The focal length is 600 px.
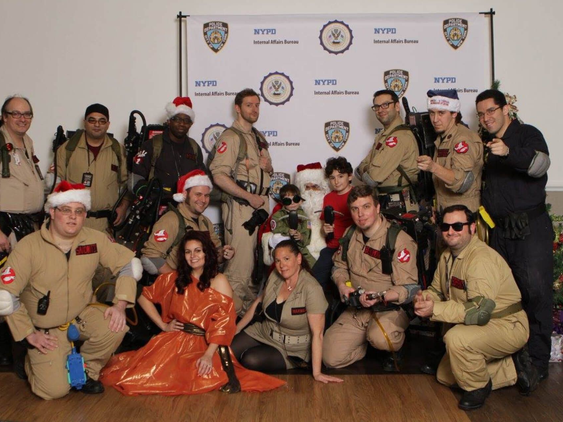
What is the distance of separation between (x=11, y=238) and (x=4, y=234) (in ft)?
0.26

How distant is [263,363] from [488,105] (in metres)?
2.39

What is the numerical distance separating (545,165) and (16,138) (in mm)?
3863

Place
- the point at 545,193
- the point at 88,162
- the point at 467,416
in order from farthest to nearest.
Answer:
the point at 88,162 → the point at 545,193 → the point at 467,416

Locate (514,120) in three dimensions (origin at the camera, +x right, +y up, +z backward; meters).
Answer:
(1.67, 0.65, -4.29)

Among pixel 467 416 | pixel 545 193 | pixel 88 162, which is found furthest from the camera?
pixel 88 162

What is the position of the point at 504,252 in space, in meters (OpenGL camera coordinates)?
(1.57, -0.29, -4.21)

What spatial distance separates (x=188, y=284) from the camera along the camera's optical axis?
4.19 meters

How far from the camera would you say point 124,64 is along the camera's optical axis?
5.99 metres

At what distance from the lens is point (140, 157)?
5.19m

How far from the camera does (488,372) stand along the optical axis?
3.89 meters

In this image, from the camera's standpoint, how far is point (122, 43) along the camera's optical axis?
5.98 m

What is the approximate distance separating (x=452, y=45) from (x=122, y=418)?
14.9 feet

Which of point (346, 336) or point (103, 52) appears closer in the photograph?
point (346, 336)

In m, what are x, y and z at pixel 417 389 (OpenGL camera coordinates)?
(0.89, -1.18, -3.94)

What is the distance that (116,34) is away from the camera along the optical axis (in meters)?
5.98

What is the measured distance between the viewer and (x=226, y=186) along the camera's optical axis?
16.9 feet

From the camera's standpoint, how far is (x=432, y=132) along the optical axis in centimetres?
491

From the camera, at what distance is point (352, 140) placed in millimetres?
5942

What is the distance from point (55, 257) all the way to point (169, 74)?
8.86ft

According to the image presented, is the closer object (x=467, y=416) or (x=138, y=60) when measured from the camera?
(x=467, y=416)

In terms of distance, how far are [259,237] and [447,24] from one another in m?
2.82
